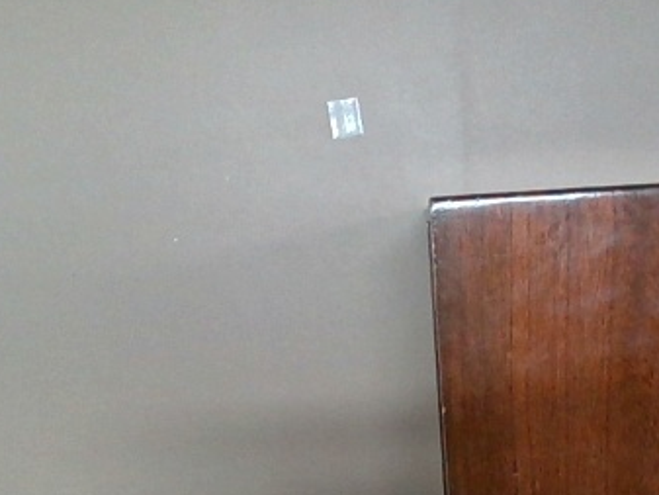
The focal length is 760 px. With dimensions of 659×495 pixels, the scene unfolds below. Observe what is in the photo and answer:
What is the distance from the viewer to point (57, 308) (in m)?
0.637

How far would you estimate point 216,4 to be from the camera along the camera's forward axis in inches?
24.24

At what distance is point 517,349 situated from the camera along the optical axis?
1.280 ft

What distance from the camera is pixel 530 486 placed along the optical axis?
15.37 inches

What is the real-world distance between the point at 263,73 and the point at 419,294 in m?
0.213

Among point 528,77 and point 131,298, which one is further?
point 131,298

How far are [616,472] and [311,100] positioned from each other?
365mm

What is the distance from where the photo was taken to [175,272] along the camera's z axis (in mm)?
625

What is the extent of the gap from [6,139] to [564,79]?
0.443 m

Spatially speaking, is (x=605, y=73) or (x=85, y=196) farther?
(x=85, y=196)

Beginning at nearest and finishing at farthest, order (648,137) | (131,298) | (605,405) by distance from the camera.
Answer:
(605,405) < (648,137) < (131,298)

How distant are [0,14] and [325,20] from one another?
0.254 m

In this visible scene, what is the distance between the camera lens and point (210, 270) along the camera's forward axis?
0.622 meters

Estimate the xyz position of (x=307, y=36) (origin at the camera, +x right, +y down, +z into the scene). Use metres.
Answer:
(-0.015, -0.164, 0.609)

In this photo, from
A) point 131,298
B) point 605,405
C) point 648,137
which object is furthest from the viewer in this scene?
point 131,298

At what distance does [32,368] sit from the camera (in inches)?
25.21

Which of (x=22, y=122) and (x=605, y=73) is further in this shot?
(x=22, y=122)

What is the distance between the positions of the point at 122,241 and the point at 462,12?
1.064 feet

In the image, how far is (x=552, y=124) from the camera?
59.0cm

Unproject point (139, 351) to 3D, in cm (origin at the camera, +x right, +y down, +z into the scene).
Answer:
(-15.2, 8.5, 63.0)

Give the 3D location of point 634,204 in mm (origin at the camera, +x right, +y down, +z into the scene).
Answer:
(159, -23, 383)

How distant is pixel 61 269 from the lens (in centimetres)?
63.5

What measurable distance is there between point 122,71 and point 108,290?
173 mm
